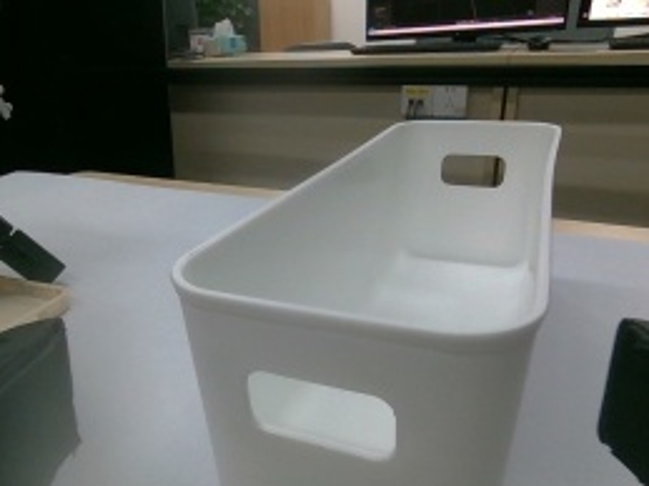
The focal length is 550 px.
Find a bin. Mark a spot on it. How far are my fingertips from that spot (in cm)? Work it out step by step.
Where the fingertips would meet: pixel (327, 331), depth ≈ 11.2 cm
Bin: pixel (382, 339), depth ≈ 12.2 cm
Forward = object depth - fingertip depth = 12.2 - 11.2 = 1.0 cm
Right of the fingertips ≈ 1.3 cm
Down from the fingertips ≈ 0.2 cm
Distance = sqrt(forward^2 + right^2 + down^2) = sqrt(1.0^2 + 1.3^2 + 0.2^2) = 1.7 cm
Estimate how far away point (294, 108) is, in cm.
162.6
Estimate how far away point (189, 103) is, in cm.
177.7
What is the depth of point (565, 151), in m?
1.380
